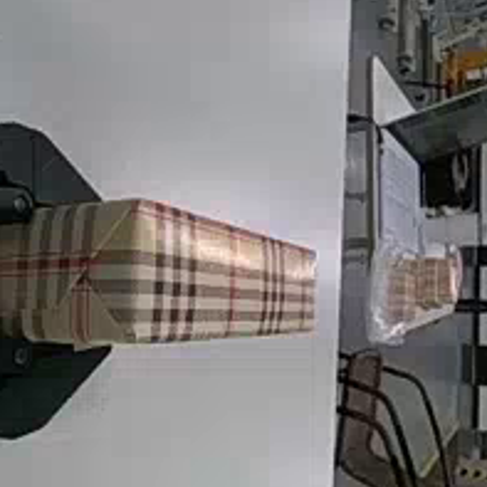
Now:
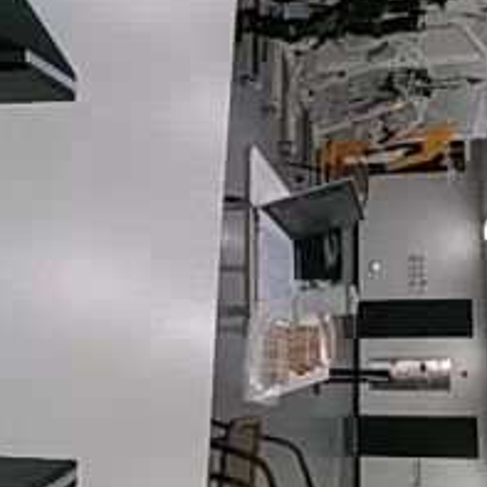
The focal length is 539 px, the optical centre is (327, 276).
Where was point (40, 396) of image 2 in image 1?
[128, 373]
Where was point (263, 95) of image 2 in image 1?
[380, 6]
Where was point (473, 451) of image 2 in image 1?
out of view
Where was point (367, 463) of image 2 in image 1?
[485, 393]
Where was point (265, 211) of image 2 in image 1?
[389, 130]
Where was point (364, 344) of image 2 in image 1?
[486, 272]
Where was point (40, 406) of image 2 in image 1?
[129, 385]
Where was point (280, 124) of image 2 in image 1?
[398, 38]
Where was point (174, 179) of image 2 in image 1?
[287, 87]
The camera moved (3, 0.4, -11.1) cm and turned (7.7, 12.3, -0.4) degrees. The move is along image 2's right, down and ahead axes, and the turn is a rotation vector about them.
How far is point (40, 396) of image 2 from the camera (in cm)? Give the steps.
Same point in image 1: (128, 373)
Lens distortion: small
With the camera's turn undone = (128, 373) rotated by (-7.7, -12.3, 0.4) degrees = (-29, 464)
Disparity in x = -29 - 40 = -69 px
Pixels from centre = -29 - 327 = -356 px
Depth = (focal length * move right - pixels from centre * move ahead) / disparity = (539 * 3 - (-356) * (-11.1)) / (-69) = (1617 - 3951.6) / (-69) = -2334.6 / (-69) = 33.8 cm
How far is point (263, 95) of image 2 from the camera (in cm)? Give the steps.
Same point in image 1: (380, 6)
Lens distortion: small
With the camera's turn undone = (380, 6) rotated by (-7.7, -12.3, 0.4) degrees = (265, 91)
Disparity in y = 91 - 95 = -4 px, too small to triangulate
Depth: about 408.0 cm
